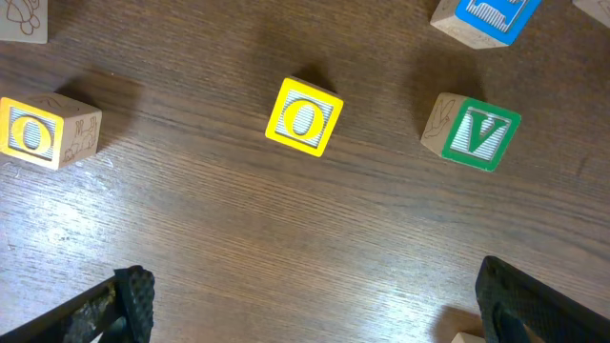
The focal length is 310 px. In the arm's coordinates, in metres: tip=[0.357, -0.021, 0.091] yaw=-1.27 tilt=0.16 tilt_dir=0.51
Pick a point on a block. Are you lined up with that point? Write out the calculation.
Block: at (471, 127)
Where the gripper would land: (309, 179)
Gap right in the image ≈ 0.078 m
Gap up in the image ≈ 0.039 m
Image right, in the arm's axes = (cos(yaw), sin(yaw)) = (cos(-1.27), sin(-1.27)) = (0.296, -0.955)
Image up, in the arm's axes = (-sin(yaw), cos(yaw)) = (0.955, 0.296)
Move = gap right * image right + gap up * image up = 0.078 * (0.296, -0.955) + 0.039 * (0.955, 0.296) = (0.060, -0.063) m
Target = tip + move = (0.357, -0.021) + (0.060, -0.063) = (0.417, -0.084) m
Length of the move = sqrt(0.060^2 + (-0.063)^2) = 0.087 m
Lined up (within 0.02 m)? 0.087 >= 0.02, so no
